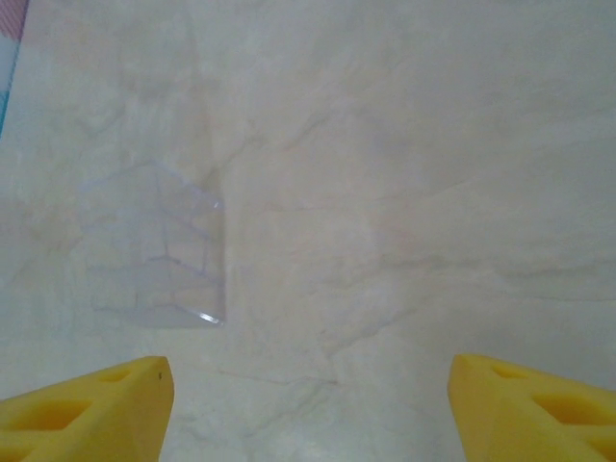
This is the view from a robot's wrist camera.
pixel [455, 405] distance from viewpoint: 9 cm
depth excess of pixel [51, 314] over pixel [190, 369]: 13 cm
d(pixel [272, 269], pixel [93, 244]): 24 cm
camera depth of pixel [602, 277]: 17 cm
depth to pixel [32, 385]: 43 cm
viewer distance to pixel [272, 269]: 27 cm
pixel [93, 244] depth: 40 cm
